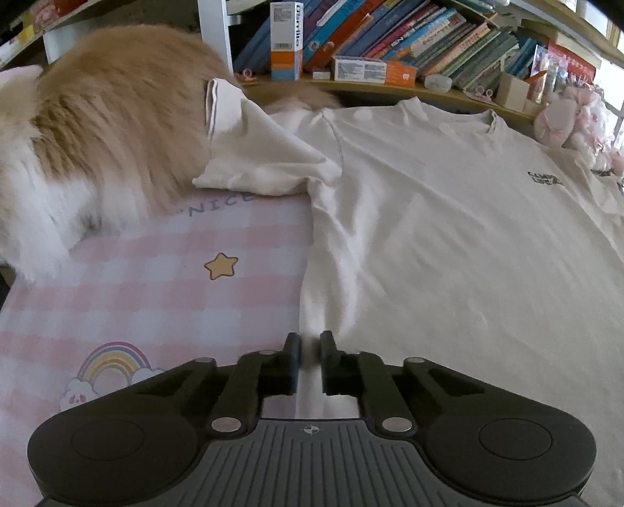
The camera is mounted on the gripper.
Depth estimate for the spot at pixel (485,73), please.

Around 42.0 cm

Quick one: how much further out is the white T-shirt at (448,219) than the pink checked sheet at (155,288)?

Around 4.8 cm

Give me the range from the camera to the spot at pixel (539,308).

Around 18.1 cm

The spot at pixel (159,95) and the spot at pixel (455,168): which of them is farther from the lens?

The spot at pixel (455,168)

